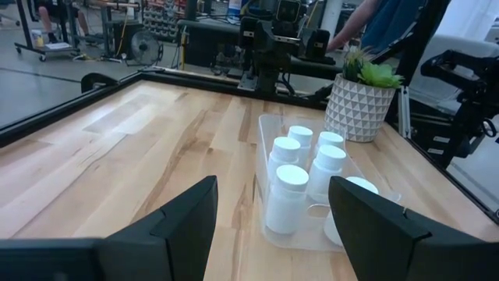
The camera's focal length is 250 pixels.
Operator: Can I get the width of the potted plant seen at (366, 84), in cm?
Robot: ~14.5 cm
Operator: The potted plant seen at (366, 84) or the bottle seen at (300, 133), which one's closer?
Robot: The bottle
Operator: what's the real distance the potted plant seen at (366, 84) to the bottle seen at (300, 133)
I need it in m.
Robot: ~0.338 m
